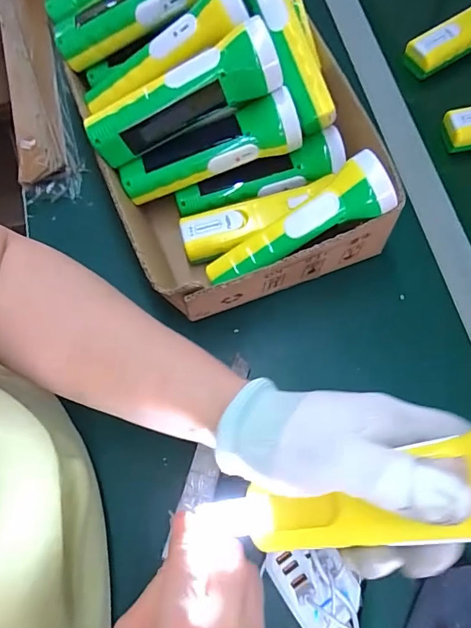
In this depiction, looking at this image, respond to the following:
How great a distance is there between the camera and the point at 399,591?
1.029 ft

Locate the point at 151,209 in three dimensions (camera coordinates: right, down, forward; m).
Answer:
(-0.081, -0.100, 0.434)

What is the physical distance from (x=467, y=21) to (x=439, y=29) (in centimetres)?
4.0

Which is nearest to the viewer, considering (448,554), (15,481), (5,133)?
(448,554)

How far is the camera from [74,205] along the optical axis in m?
0.47

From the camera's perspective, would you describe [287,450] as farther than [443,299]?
No

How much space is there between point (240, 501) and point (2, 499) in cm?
12.5

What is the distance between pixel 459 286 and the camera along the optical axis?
43.0cm

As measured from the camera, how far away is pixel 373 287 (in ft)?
1.38

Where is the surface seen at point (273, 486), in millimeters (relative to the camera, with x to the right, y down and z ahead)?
(19, 86, 208)

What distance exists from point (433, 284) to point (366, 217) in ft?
0.41

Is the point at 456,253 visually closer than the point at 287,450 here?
No

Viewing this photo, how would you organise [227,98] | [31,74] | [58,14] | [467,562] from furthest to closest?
[31,74]
[58,14]
[227,98]
[467,562]

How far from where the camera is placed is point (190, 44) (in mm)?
388

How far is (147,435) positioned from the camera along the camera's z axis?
36.0cm

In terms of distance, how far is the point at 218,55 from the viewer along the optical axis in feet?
1.19

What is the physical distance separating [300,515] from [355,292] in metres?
0.25

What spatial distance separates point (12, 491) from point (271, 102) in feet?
1.17

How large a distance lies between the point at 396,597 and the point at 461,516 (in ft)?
0.71

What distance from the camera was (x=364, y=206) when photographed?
13.89 inches

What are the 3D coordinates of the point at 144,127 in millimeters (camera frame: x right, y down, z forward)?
(-83, -172, 420)

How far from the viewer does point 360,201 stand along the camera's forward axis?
351 millimetres
